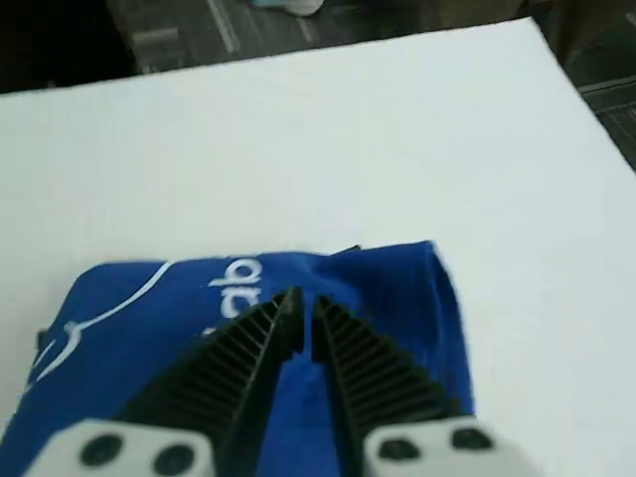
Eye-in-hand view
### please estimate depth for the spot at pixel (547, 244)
28.7 centimeters

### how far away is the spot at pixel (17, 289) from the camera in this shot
24.0 centimeters

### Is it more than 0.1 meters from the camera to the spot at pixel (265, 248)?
Yes

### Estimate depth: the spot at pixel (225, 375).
9.5 centimeters

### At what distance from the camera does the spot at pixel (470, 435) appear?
7.7 centimeters

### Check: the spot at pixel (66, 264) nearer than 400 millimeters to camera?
Yes

